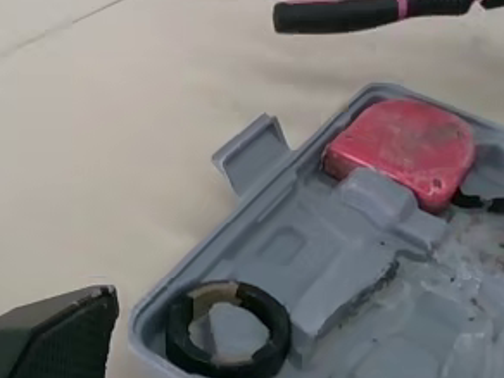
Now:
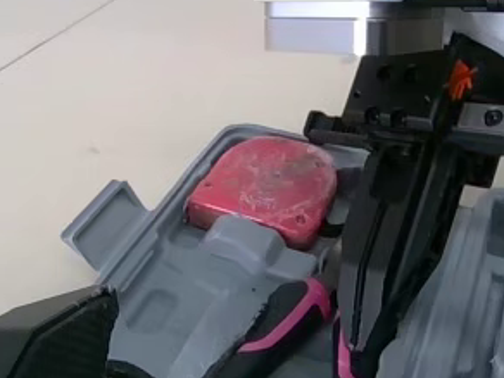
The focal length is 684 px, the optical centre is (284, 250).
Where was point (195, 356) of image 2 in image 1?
[324, 295]
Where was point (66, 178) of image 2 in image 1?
[207, 106]
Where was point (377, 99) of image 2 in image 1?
moved
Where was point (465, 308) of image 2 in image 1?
out of view
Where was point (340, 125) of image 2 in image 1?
moved
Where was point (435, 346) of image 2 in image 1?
out of view
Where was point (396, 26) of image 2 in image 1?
moved
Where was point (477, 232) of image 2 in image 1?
out of view
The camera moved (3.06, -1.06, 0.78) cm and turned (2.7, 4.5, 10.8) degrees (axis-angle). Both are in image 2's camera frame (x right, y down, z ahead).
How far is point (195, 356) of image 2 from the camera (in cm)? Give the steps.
In image 1: (324, 295)
Lens distortion: small
Without the rotation = (324, 295) rotated by (-2.7, -4.5, -10.8) degrees = (281, 324)
Disparity in x = 281 - 195 = 86 px
Pixels from centre = 281 - 284 = -3 px
Depth = (focal length * move right - pixels from centre * move ahead) / disparity = (684 * 3.06 - (-3) * 0.78) / 86 = (2093.04 - (-2.34)) / 86 = 2095.38 / 86 = 24.4 cm
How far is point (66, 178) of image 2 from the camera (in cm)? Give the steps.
In image 1: (207, 106)
Lens distortion: small
Without the rotation = (207, 106) rotated by (-2.7, -4.5, -10.8) degrees = (130, 160)
Disparity in x = 130 - 66 = 64 px
Pixels from centre = 130 - 284 = -154 px
Depth = (focal length * move right - pixels from centre * move ahead) / disparity = (684 * 3.06 - (-154) * 0.78) / 64 = (2093.04 - (-120.12)) / 64 = 2213.16 / 64 = 34.6 cm
